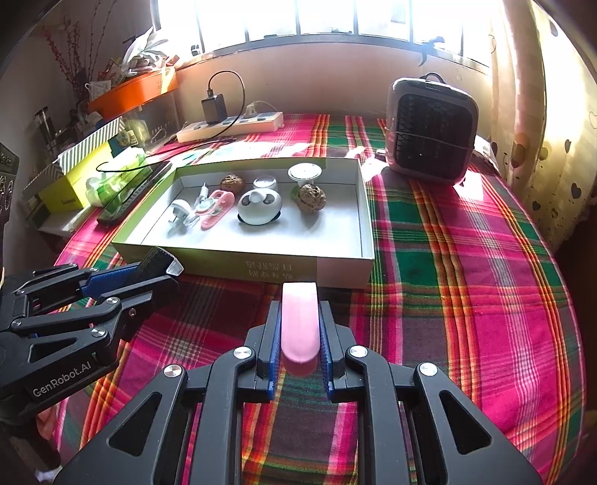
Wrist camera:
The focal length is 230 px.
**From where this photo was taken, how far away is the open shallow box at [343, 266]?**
14.8 centimetres

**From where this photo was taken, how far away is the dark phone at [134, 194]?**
29.3 centimetres

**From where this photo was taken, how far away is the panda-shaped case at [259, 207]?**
21.7 centimetres

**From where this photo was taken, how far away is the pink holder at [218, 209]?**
23.2 centimetres

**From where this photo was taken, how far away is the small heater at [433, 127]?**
20.2 centimetres

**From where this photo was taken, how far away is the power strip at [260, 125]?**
40.6 centimetres

